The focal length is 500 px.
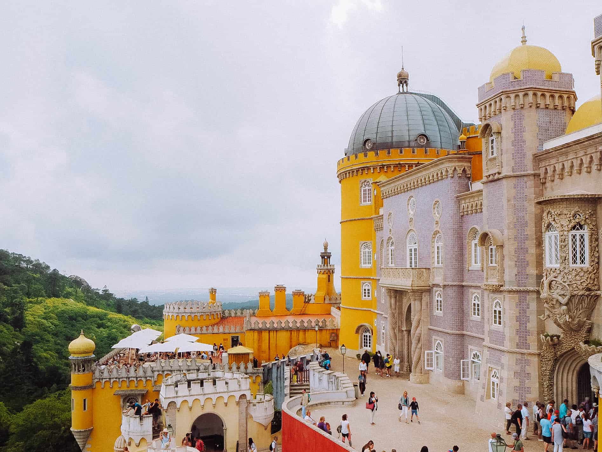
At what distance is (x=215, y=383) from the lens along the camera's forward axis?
24.6 meters

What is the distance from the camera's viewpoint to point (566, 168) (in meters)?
15.6

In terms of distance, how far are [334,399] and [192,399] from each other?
7.58 meters

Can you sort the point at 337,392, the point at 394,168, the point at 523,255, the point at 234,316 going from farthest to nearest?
the point at 234,316, the point at 394,168, the point at 337,392, the point at 523,255

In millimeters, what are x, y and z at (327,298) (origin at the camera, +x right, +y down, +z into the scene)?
(2348, 6401, 44031)

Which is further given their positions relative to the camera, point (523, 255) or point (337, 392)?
point (337, 392)

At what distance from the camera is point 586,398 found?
14875 millimetres

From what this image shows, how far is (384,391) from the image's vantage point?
72.5ft

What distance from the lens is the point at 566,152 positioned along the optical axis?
15555 millimetres

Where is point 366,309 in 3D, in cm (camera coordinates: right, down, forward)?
(413, 522, 3141)

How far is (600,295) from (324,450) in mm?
9408

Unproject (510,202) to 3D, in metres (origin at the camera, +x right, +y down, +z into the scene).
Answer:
(7.15, -0.80, 17.05)

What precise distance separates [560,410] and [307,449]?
7.86 metres

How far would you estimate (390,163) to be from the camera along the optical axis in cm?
3005

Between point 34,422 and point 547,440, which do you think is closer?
point 547,440

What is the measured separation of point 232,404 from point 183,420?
2.45 meters

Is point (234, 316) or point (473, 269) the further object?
point (234, 316)

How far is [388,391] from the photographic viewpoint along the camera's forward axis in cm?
2217

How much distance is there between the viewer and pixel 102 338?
6334 centimetres

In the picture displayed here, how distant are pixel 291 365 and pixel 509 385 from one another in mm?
15676

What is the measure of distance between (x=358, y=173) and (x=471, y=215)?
11516 millimetres

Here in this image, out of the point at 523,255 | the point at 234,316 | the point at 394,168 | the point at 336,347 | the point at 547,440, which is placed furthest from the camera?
the point at 234,316

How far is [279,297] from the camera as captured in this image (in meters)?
43.5
